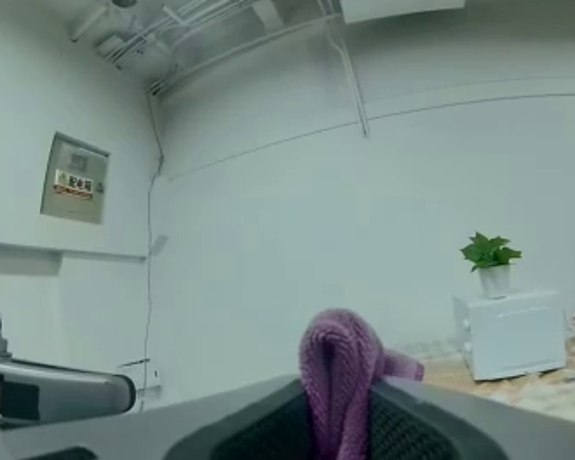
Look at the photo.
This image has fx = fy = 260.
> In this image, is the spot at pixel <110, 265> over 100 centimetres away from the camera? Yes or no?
yes
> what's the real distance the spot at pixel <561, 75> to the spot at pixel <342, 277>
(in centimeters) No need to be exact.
213 centimetres
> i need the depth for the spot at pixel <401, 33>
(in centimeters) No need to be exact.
161 centimetres
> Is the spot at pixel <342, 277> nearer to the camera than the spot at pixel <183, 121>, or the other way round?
the spot at pixel <342, 277>
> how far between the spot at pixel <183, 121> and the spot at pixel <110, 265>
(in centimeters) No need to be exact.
135 centimetres
